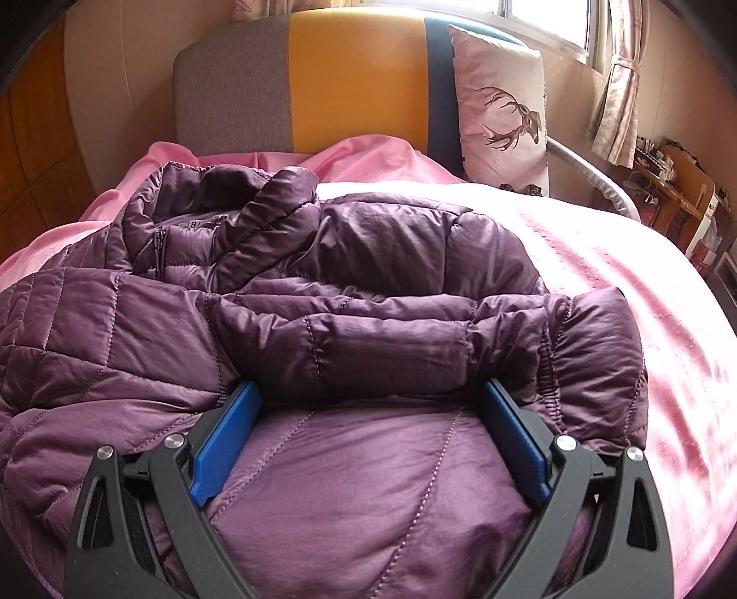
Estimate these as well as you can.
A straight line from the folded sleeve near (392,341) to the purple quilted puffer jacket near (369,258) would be 50 millimetres long.
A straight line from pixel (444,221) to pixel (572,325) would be 80 millimetres long.
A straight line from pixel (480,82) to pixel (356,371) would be 781 millimetres long.
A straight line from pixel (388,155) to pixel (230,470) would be 680 millimetres long.
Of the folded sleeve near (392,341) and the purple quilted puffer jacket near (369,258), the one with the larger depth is the purple quilted puffer jacket.
